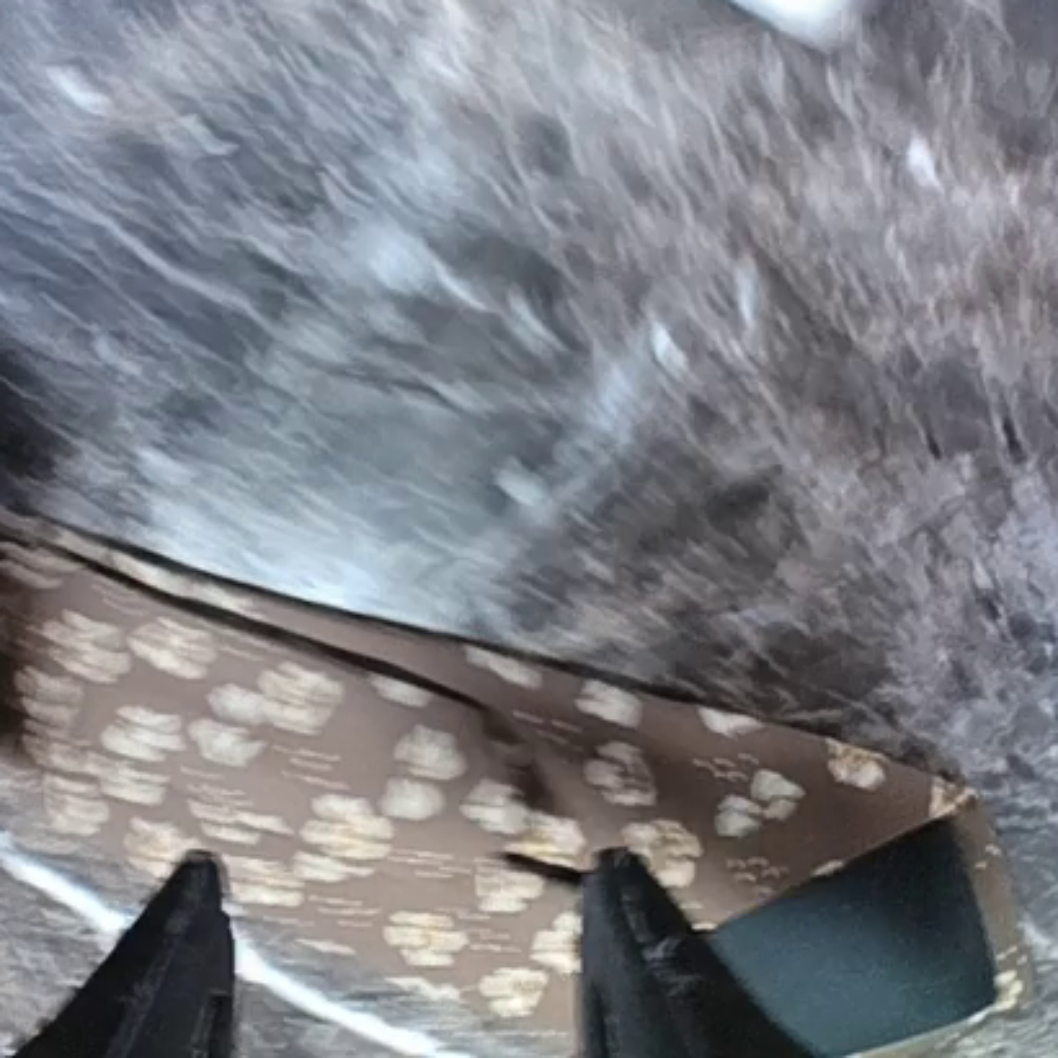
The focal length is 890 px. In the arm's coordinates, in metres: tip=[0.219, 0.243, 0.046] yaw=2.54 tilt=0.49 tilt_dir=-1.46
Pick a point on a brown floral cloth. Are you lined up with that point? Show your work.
Brown floral cloth: at (390, 785)
Where the gripper would land: (483, 774)
Offset right in the picture ≈ -0.014 m
Offset up in the picture ≈ -0.004 m
Picture right, in the arm's axes = (cos(yaw), sin(yaw)) = (cos(2.54), sin(2.54)) = (-0.824, 0.566)
Picture up, in the arm's axes = (-sin(yaw), cos(yaw)) = (-0.566, -0.824)
Move = offset right × picture right + offset up × picture up = -0.014 × (-0.824, 0.566) + (-0.004) × (-0.566, -0.824) = (0.014, -0.005) m
New position = tip + move = (0.219, 0.243) + (0.014, -0.005) = (0.233, 0.238) m
Distance to move = √(0.014² + (-0.005)²) = 0.015 m
Lined up (within 0.02 m)? 0.015 < 0.02, so yes
